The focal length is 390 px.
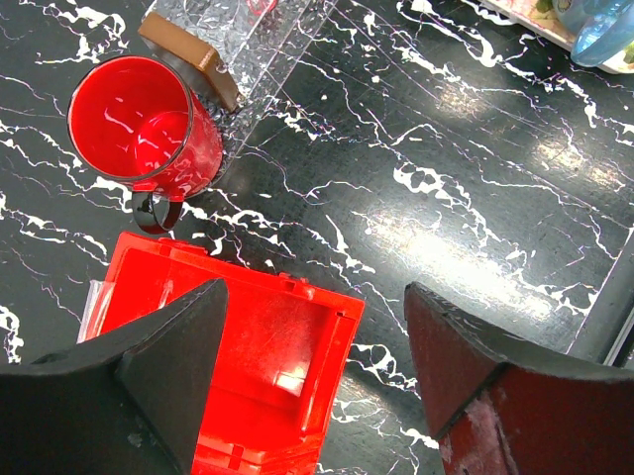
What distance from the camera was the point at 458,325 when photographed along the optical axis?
0.322ft

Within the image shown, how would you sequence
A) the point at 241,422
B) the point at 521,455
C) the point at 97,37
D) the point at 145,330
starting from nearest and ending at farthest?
the point at 521,455
the point at 145,330
the point at 241,422
the point at 97,37

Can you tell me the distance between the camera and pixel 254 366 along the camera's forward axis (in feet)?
1.075

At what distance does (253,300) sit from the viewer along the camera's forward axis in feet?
1.084

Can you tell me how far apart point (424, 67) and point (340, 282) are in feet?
0.674

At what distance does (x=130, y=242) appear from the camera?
0.863 ft

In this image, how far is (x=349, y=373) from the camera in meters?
0.329

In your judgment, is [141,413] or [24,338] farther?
[24,338]

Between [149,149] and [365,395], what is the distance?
0.281m

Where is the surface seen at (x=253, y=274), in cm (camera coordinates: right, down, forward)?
(-4.4, 2.2, 25.8)

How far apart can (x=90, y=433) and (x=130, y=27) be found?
15.75 inches

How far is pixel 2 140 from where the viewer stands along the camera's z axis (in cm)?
35.6

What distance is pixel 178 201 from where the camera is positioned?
12.67 inches

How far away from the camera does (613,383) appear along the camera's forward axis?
44 mm

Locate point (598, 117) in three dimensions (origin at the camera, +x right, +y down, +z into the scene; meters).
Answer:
(0.245, -0.108, 0.333)

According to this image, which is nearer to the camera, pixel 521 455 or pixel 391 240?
pixel 521 455

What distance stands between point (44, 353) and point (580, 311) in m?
0.469

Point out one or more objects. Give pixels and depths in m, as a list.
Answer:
- red cup [134,130]: 0.322 m
- red bin [259,346]: 0.329 m
